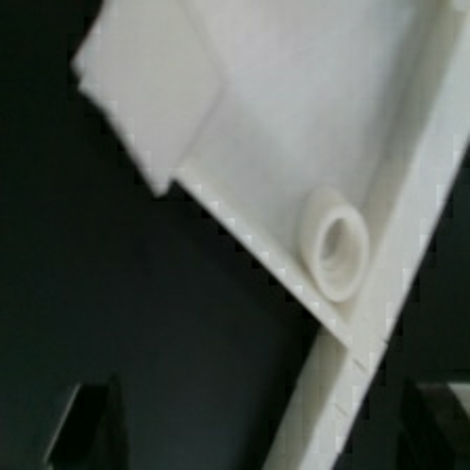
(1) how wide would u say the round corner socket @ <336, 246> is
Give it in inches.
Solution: 1.5 inches
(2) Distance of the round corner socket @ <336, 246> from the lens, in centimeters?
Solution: 19.7 centimeters
